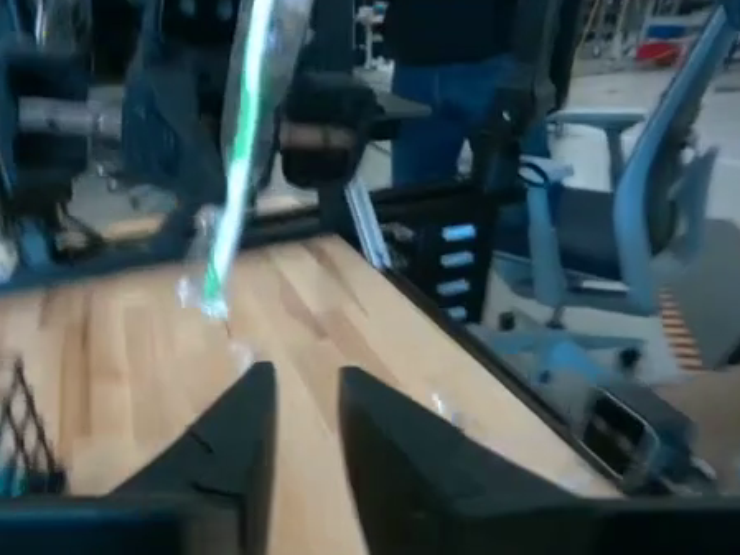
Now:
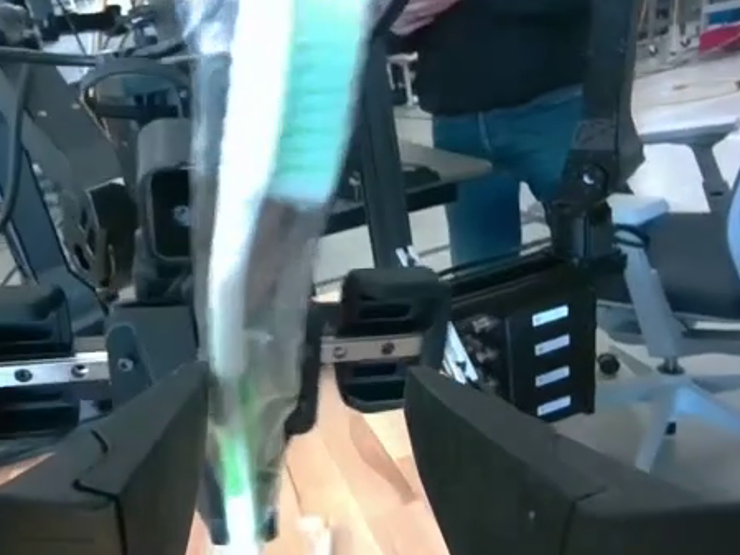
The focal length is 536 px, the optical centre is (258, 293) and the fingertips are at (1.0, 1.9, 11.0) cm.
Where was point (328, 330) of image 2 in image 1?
[285, 117]
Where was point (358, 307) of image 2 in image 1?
[308, 100]
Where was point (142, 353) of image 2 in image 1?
[156, 102]
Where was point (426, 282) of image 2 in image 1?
[357, 88]
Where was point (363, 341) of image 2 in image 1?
[309, 128]
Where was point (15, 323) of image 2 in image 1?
[55, 66]
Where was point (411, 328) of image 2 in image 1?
[344, 124]
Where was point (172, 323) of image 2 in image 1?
[180, 80]
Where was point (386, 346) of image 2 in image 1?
[325, 135]
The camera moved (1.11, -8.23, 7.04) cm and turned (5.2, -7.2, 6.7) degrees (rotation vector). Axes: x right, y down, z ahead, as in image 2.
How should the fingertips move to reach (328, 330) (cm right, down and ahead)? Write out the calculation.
Match in image 1: (285, 117)
Lens distortion: small
Corrected for the turn = (285, 117) rotated by (-5.2, 7.2, -6.7) degrees = (334, 162)
Parallax in y = 162 - 330 = -168 px
Pixels from centre = 162 - 293 = -131 px
Depth = (focal length * move down - pixels from centre * move ahead) / parallax = (536 * (-8.23) - (-131) * 7.04) / (-168) = (-4411.28 - (-922.24)) / (-168) = -3489.04 / (-168) = 20.8 cm
Right of the camera = (x - centre x) * depth / focal length = (328 - 258) * 20.8 / 536 = 2.7 cm
Down from the camera = (y - centre y) * depth / focal length = (330 - 293) * 20.8 / 536 = 1.4 cm
From the fingertips = (right, down, depth) - fingertips = (2.7, 1.4, 20.8) - (1.0, 1.9, 11.0) = (1.7, -0.5, 9.8) cm
Would closing now pinch that exact spot? no
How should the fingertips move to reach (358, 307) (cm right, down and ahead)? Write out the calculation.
Match in image 1: (308, 100)
Lens distortion: small
Corrected for the turn = (308, 100) rotated by (-5.2, 7.2, -6.7) degrees = (355, 142)
Parallax in y = 142 - 307 = -165 px
Pixels from centre = 142 - 293 = -151 px
Depth = (focal length * move down - pixels from centre * move ahead) / parallax = (536 * (-8.23) - (-151) * 7.04) / (-165) = (-4411.28 - (-1063.04)) / (-165) = -3348.24 / (-165) = 20.3 cm
Right of the camera = (x - centre x) * depth / focal length = (358 - 258) * 20.3 / 536 = 3.8 cm
Down from the camera = (y - centre y) * depth / focal length = (307 - 293) * 20.3 / 536 = 0.5 cm
From the fingertips = (right, down, depth) - fingertips = (3.8, 0.5, 20.3) - (1.0, 1.9, 11.0) = (2.8, -1.4, 9.3) cm
Would closing now pinch that exact spot? no
